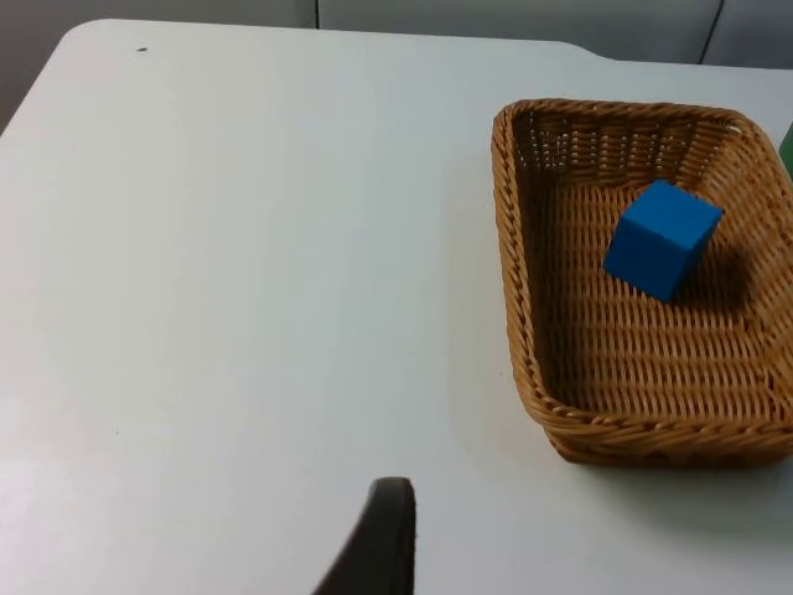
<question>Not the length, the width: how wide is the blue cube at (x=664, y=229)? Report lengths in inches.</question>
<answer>2.1</answer>
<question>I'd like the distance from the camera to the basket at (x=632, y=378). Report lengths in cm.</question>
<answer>47.7</answer>
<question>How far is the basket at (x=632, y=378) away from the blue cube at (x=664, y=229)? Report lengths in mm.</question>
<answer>99</answer>
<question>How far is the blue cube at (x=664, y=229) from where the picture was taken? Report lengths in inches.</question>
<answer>19.3</answer>
